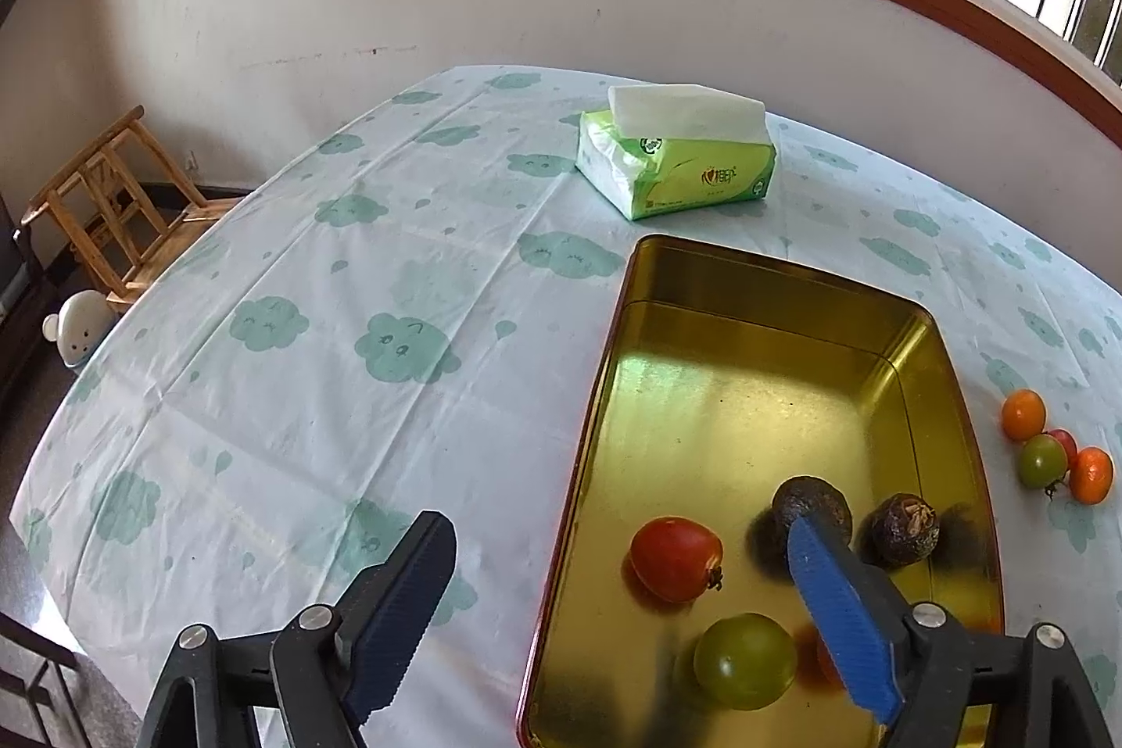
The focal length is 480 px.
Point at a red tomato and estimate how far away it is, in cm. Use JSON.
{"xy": [675, 556], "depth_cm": 16.3}
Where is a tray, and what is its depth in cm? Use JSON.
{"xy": [744, 372], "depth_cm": 25.4}
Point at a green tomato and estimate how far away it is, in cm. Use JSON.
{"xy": [744, 657], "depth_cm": 13.8}
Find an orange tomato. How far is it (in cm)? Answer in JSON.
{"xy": [1023, 417], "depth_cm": 23.4}
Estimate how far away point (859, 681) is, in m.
0.066
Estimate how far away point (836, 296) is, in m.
0.248
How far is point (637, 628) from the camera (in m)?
0.170
